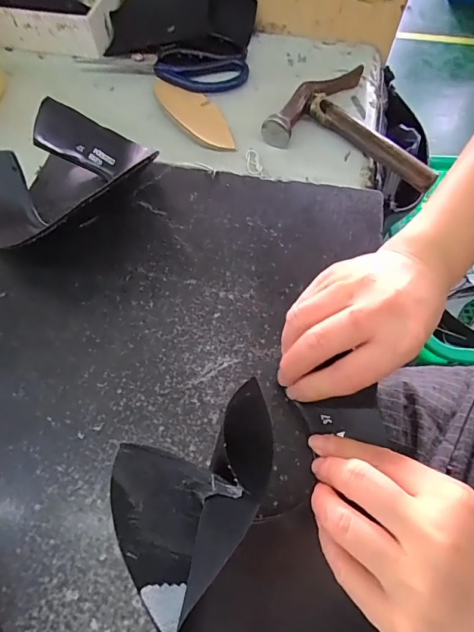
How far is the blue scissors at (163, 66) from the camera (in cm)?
48.2
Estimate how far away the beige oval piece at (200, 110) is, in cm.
45.2
